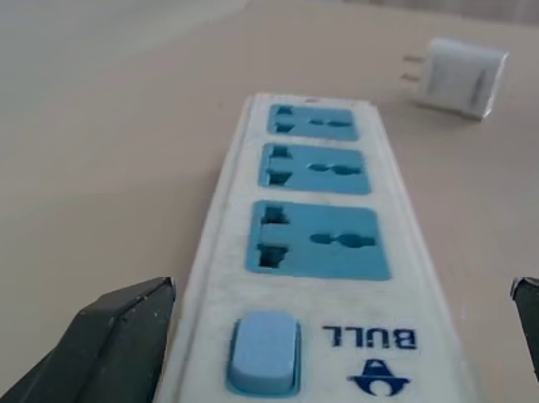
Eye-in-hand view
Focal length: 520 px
[request] Zoomed in at the bottom of this image and scrolling up, which of the blue rocker switch or the charger comes into view first?
[reply] the blue rocker switch
[request] Does moving the charger to the image centre require decreasing its x-coordinate?
[reply] yes
[request] If the picture were reflected across its vertical centre line, is the charger then to the right or left of the blue rocker switch?
[reply] left
